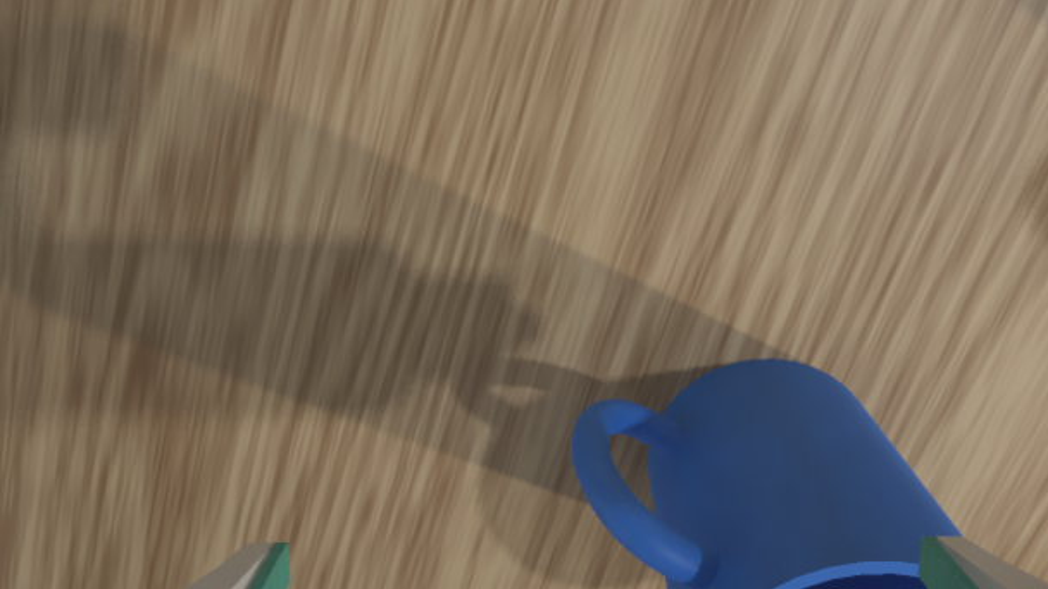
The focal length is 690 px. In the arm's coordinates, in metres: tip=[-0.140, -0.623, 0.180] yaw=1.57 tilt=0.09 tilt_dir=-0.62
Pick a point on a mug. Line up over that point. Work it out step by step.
Mug: at (767, 503)
Where the gripper would land: (592, 294)
Offset right in the picture ≈ 0.041 m
Offset up in the picture ≈ -0.026 m
Picture right, in the arm's axes = (cos(yaw), sin(yaw)) = (cos(1.57), sin(1.57)) = (0.001, 1.000)
Picture up, in the arm's axes = (-sin(yaw), cos(yaw)) = (-1.000, 0.001)
Move = offset right * picture right + offset up * picture up = 0.041 * (0.001, 1.000) + (-0.026) * (-1.000, 0.001) = (0.026, 0.041) m
Target = tip + move = (-0.140, -0.623) + (0.026, 0.041) = (-0.114, -0.582) m
Distance to move = sqrt(0.026^2 + 0.041^2) = 0.049 m
Lined up already (within 0.02 m)? 0.049 >= 0.02, so no
